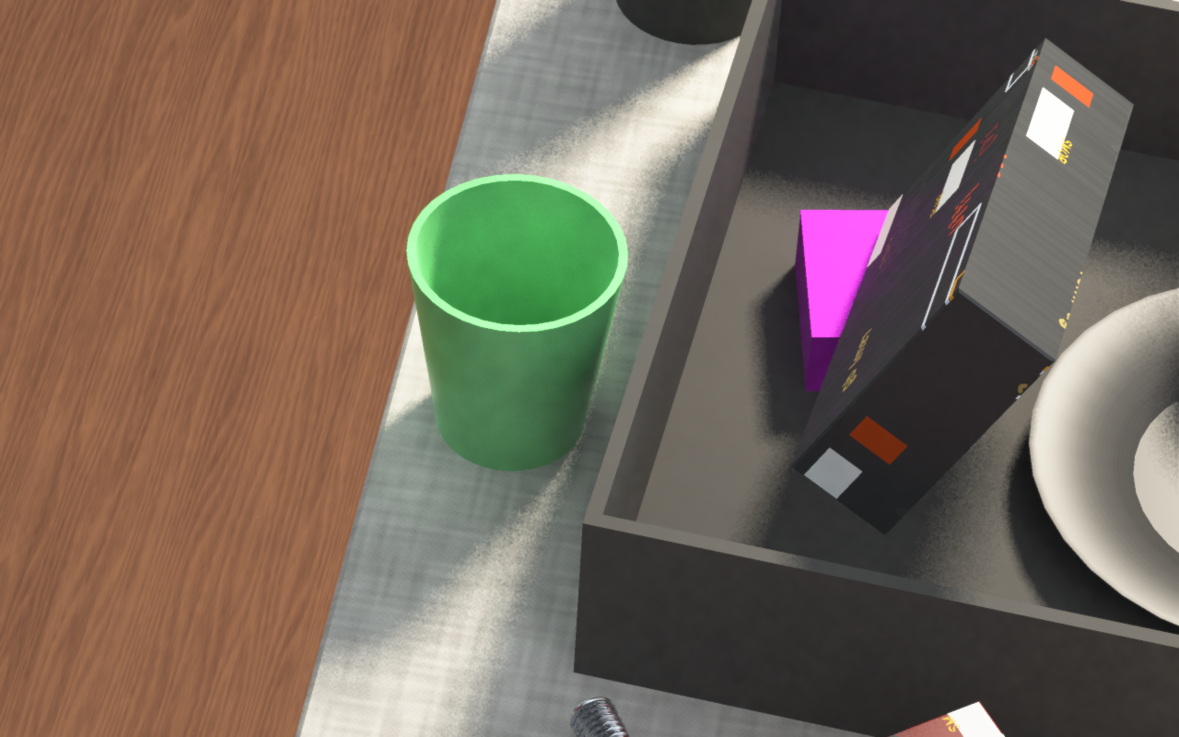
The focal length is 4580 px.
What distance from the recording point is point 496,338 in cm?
151.4

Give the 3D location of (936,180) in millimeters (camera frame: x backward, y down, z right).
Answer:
(-1576, -65, 119)

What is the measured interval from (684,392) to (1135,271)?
0.579ft

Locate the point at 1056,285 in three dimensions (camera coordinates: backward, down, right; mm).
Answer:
(-1465, -27, 150)

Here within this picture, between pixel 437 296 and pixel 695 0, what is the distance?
0.241 meters

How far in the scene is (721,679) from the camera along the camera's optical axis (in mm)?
1501

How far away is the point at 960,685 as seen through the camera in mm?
1475

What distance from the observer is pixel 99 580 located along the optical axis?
269.8 cm

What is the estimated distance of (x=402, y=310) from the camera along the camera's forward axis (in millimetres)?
2859

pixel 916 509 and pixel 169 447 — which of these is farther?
pixel 169 447

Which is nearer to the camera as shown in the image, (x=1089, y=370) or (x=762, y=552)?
(x=762, y=552)

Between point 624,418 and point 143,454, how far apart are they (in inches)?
51.38

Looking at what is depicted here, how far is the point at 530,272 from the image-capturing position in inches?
62.30

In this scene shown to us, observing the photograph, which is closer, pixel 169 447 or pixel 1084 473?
pixel 1084 473

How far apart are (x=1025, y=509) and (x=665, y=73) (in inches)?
9.76

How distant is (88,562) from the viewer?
2707 millimetres

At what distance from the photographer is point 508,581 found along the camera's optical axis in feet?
5.060

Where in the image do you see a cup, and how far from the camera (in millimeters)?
[514,279], 1585 millimeters
